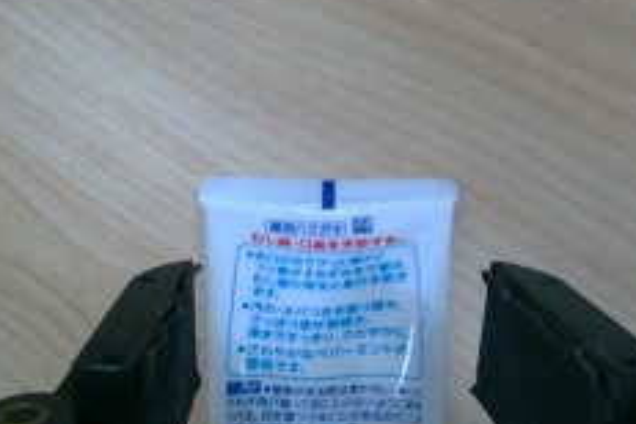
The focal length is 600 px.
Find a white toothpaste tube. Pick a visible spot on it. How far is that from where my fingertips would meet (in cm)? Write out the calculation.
Where the fingertips would meet: at (335, 301), depth ≈ 11.2 cm
White toothpaste tube: at (326, 246), depth ≈ 14.3 cm
Ahead = object depth - fingertip depth = 14.3 - 11.2 = 3.1 cm
Right of the fingertips ≈ 0.0 cm
Down from the fingertips ≈ -1.1 cm
Straight-line distance = sqrt(ahead^2 + right^2 + down^2) = sqrt(3.1^2 + 0.0^2 + (-1.1)^2) = 3.3 cm
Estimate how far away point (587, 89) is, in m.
0.156
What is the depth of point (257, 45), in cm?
16.3
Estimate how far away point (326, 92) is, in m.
0.160
